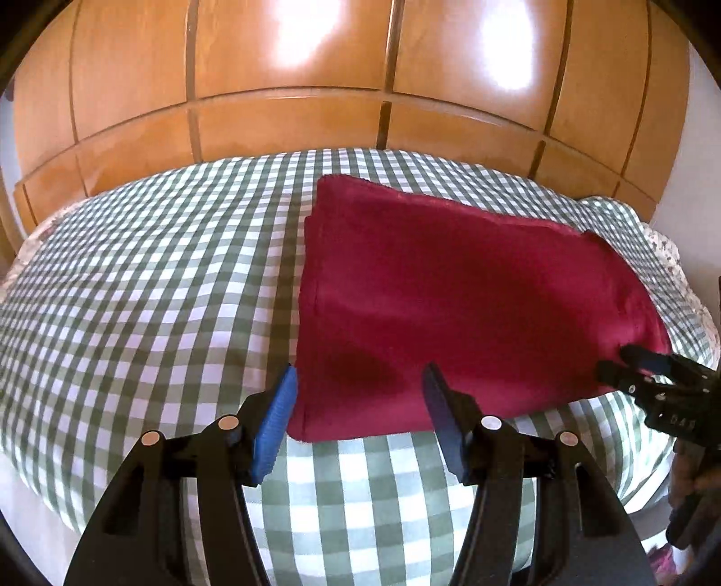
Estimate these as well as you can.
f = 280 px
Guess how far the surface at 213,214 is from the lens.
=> 0.326 meters
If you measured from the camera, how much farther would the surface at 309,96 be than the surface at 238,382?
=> 0.260 meters
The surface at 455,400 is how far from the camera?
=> 0.090 meters
